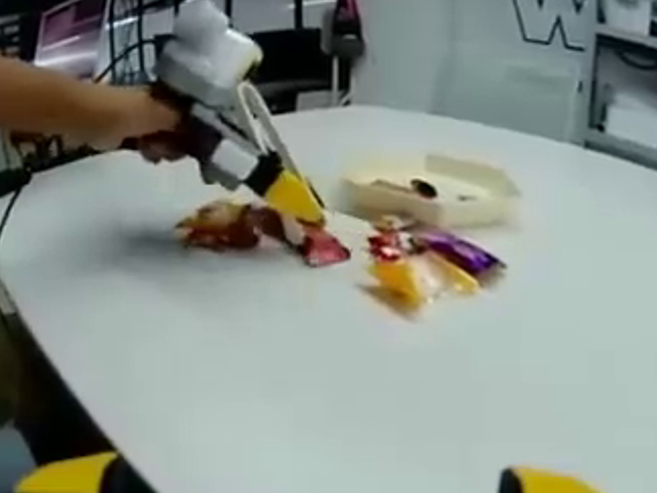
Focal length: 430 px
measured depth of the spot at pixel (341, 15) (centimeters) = 240.4
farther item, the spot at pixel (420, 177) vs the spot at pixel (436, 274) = spot at pixel (420, 177)
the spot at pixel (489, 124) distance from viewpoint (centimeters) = 122.0
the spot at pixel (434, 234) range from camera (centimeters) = 34.6
